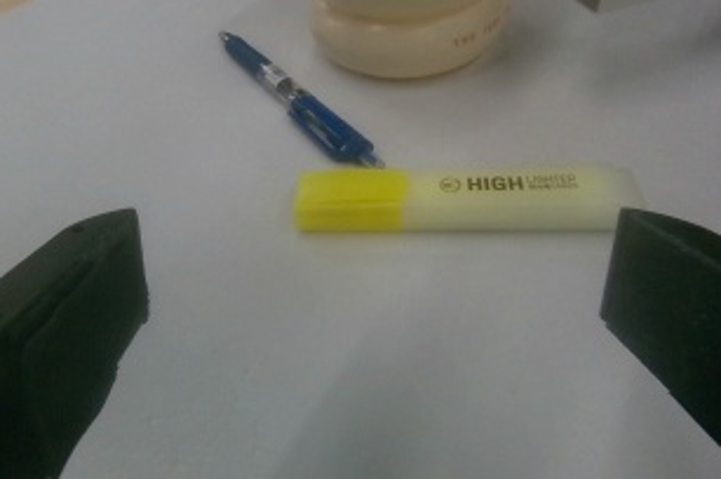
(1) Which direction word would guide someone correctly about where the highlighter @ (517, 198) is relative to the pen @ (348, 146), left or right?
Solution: Right
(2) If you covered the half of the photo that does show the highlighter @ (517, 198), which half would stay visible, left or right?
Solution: Left
